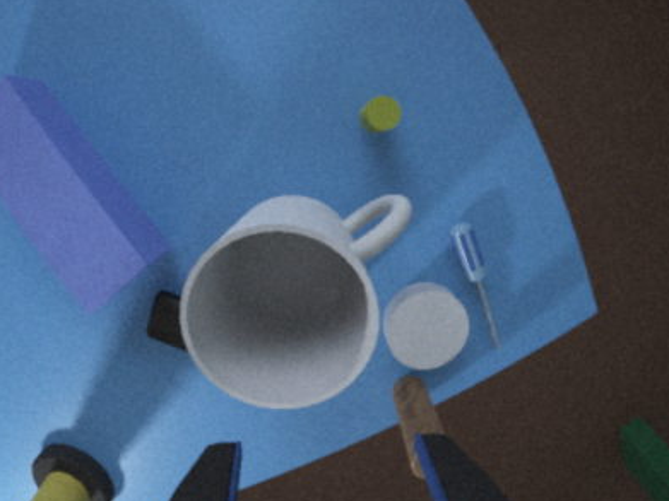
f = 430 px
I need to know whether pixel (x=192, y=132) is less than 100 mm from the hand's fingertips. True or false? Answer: False.
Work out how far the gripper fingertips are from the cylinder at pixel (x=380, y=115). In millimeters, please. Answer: Distance from the fingertips to the cylinder at pixel (x=380, y=115): 187 mm.
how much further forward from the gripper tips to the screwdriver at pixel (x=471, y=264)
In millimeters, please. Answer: For the fingertips to be even with the screwdriver at pixel (x=471, y=264), the arm must advance 176 mm.
